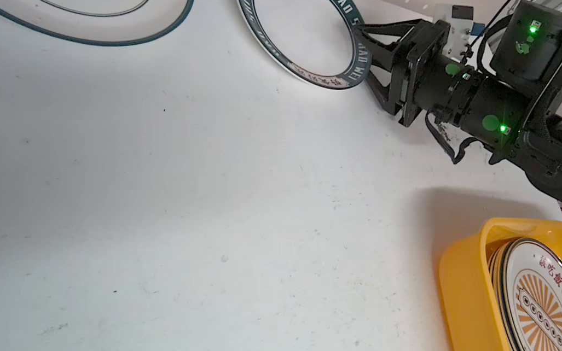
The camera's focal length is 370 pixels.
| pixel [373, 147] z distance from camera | 0.417 m. |
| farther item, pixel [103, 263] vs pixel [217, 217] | Pixel [217, 217]. |
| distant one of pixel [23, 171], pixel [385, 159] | Pixel [385, 159]. |
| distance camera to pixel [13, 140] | 0.251 m. |
